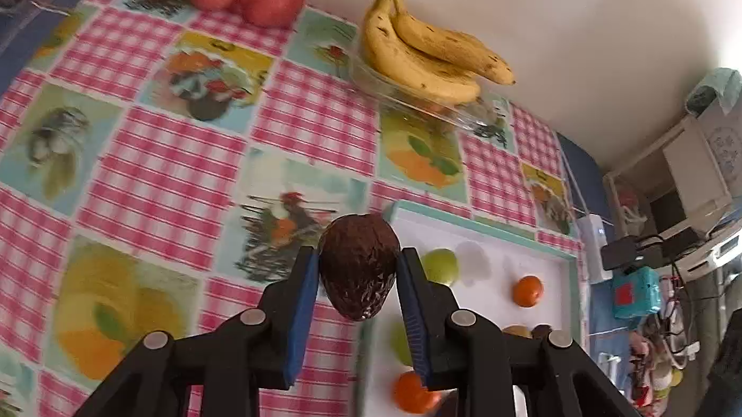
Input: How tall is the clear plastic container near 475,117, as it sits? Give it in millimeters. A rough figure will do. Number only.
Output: 57
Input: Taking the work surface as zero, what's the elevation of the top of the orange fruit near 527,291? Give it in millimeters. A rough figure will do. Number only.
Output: 34
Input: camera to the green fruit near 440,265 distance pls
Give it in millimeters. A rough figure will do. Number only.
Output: 254
